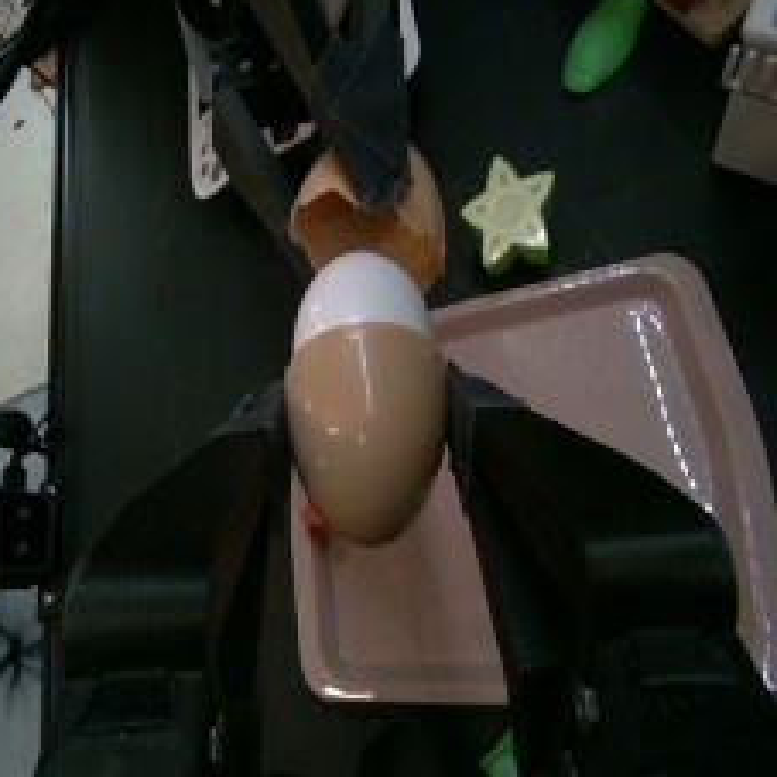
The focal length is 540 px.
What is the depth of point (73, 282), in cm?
46.3
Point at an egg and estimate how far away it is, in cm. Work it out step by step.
Pixel: (364, 381)
Opposite edges: (285, 397), (443, 397)
Size in pixels = 443 - 285 = 158 px
Physical size ≈ 3.6 cm
Depth = focal length * physical size / size in pixels = 540 * 3.6 / 158 = 12.3 cm
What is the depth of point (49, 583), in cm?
37.3
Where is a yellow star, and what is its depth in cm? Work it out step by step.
Pixel: (508, 217)
Opposite edges: (463, 212), (542, 219)
Size in pixels = sqrt((542 - 463)^2 + (219 - 212)^2) = 79 px
Physical size ≈ 4.0 cm
Depth = focal length * physical size / size in pixels = 540 * 4.0 / 79 = 27.3 cm
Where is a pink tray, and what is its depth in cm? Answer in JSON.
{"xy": [634, 357], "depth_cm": 25.8}
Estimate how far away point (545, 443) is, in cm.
9.8
